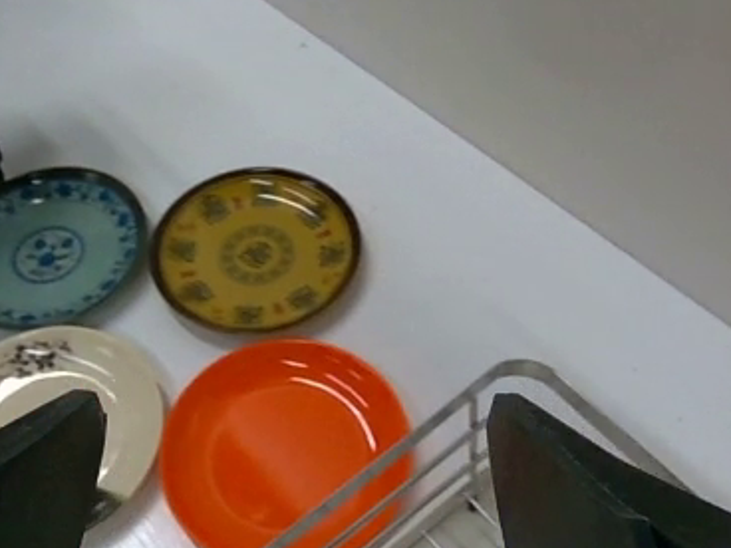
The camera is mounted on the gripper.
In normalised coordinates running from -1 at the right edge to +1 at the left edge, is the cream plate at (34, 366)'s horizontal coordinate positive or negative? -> Positive
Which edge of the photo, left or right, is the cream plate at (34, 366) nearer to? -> Left
